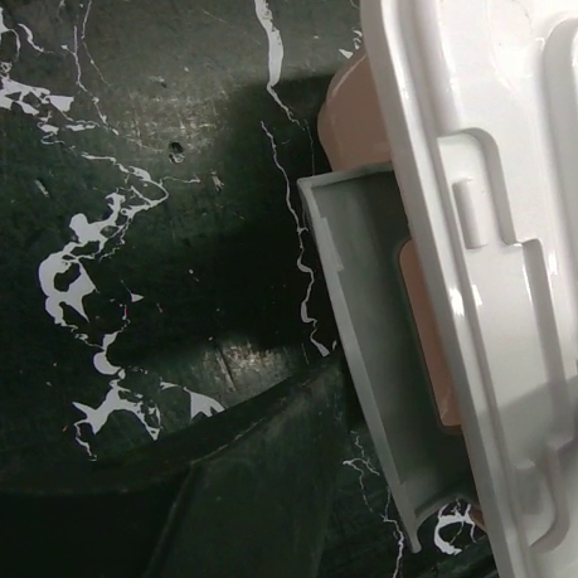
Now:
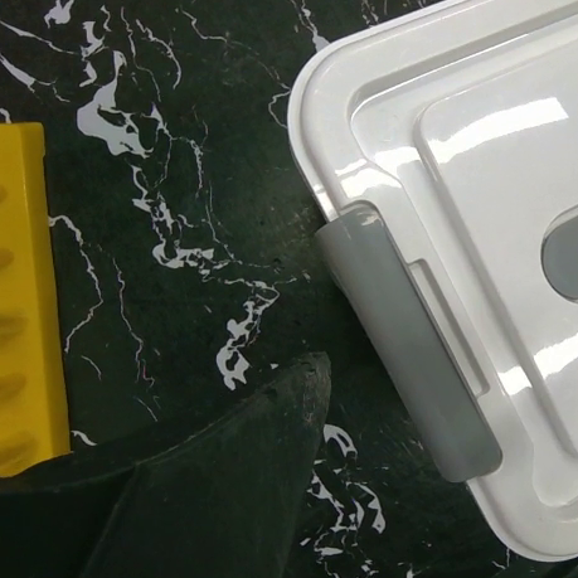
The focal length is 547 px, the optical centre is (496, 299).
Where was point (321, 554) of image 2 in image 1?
hidden
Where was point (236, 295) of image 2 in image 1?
[97, 179]
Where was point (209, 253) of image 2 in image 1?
[64, 103]
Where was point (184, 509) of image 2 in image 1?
on the gripper
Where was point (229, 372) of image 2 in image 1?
[58, 292]
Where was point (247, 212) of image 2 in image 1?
[143, 60]
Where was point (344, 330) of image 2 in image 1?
[255, 269]
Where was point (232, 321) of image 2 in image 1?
[80, 217]
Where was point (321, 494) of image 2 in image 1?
hidden
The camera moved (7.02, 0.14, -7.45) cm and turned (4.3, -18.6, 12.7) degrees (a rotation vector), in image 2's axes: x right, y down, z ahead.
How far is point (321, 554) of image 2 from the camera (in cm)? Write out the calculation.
Same point in image 1: hidden, so can't triangulate
Depth by eye ≈ 33.1 cm
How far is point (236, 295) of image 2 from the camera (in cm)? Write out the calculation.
Same point in image 1: (97, 179)
Lens distortion: too large to triangulate
Depth by eye ≈ 31.6 cm
